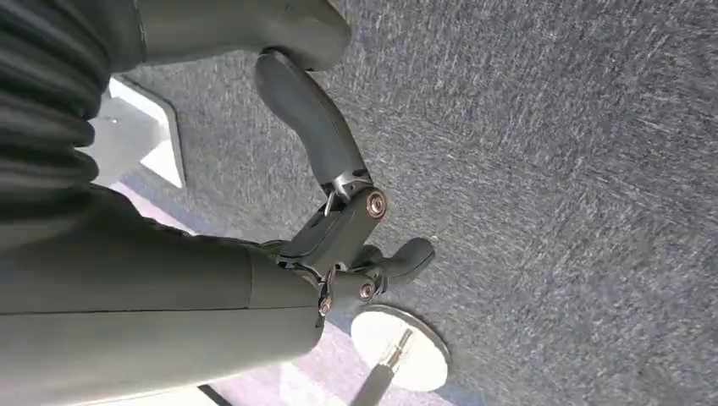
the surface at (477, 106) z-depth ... 24 inches
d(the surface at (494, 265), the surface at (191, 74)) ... 35 inches
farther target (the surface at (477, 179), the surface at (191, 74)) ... The surface at (191, 74)
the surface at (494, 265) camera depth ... 30 inches
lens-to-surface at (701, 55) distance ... 17 inches
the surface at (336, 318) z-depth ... 47 inches
